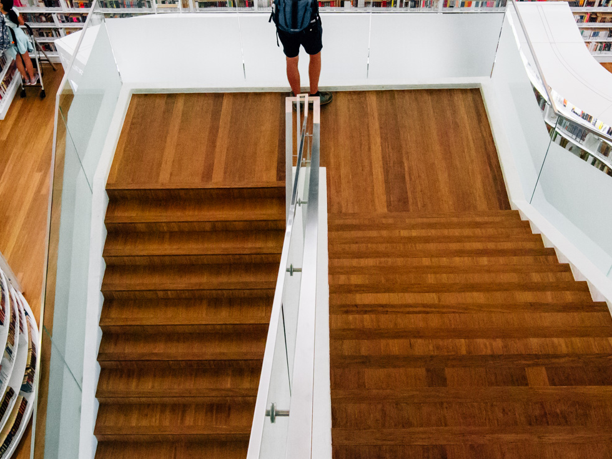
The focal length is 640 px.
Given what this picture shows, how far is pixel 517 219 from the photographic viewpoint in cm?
418

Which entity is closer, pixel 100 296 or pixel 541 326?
pixel 541 326

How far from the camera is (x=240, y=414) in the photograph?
4170 mm

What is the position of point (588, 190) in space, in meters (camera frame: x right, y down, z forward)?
(1.52, -0.21, 3.40)

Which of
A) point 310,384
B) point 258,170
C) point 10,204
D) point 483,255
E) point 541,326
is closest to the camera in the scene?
point 310,384

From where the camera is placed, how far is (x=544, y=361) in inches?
105

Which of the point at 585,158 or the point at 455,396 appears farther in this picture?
the point at 585,158

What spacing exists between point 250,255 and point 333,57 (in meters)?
1.73

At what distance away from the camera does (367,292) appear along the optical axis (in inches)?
132

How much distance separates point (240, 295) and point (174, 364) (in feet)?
1.95

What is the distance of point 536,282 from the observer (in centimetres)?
344

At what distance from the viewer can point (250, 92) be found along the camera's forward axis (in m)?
4.91

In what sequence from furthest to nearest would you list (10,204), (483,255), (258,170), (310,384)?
1. (10,204)
2. (258,170)
3. (483,255)
4. (310,384)

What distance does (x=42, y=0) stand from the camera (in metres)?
7.81

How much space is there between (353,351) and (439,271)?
3.00ft

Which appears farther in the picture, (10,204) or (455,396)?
(10,204)

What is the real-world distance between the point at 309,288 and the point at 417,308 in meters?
0.85

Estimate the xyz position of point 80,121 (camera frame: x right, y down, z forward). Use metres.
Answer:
(-1.37, -0.66, 3.90)

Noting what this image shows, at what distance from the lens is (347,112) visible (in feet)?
16.1

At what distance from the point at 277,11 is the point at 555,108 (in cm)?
176

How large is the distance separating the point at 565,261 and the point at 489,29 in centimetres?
197

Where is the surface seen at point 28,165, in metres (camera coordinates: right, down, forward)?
(-3.08, -0.72, 7.16)

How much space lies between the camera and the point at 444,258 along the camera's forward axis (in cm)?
361
